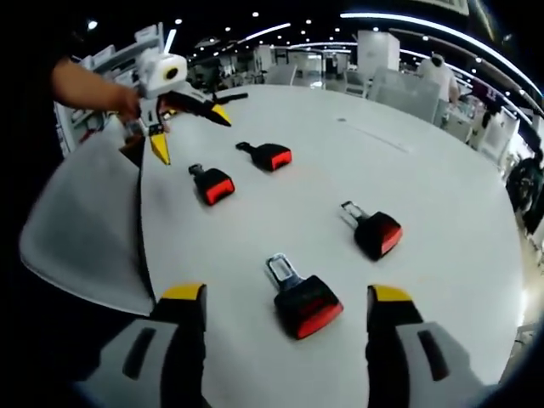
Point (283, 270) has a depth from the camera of 18.1 cm.
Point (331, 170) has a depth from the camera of 30.3 cm.
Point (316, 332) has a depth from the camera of 13.2 cm.
